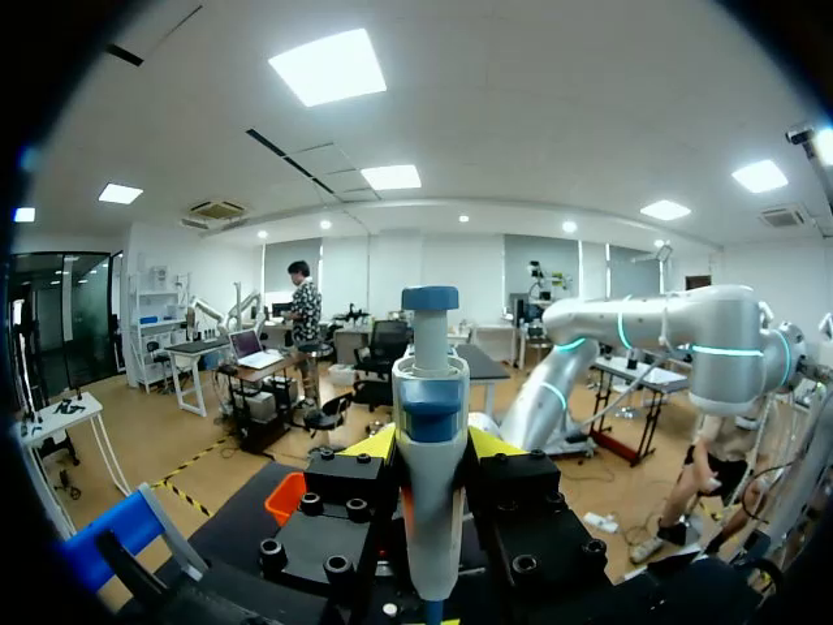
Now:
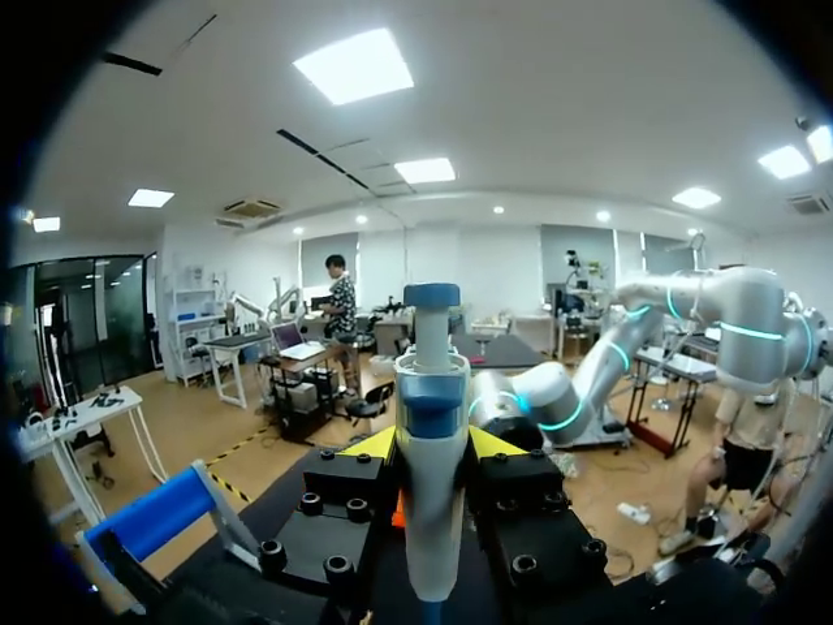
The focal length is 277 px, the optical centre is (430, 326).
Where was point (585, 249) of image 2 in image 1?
[548, 259]
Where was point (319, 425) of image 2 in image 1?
[277, 436]
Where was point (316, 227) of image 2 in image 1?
[281, 231]
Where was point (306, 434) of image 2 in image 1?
[265, 445]
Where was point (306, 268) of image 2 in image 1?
[268, 273]
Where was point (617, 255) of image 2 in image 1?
[581, 266]
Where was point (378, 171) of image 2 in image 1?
[344, 176]
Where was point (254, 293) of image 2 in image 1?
[215, 298]
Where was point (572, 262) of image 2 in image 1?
[535, 273]
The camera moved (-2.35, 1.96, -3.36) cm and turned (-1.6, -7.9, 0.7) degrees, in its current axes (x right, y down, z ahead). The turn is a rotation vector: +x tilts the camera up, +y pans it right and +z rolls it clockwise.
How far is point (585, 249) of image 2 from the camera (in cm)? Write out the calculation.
Same point in image 1: (548, 259)
Lens distortion: too large to triangulate
Depth: about 467.1 cm
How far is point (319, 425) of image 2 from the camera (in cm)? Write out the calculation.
Same point in image 1: (277, 436)
Lens distortion: too large to triangulate
Depth: about 238.0 cm
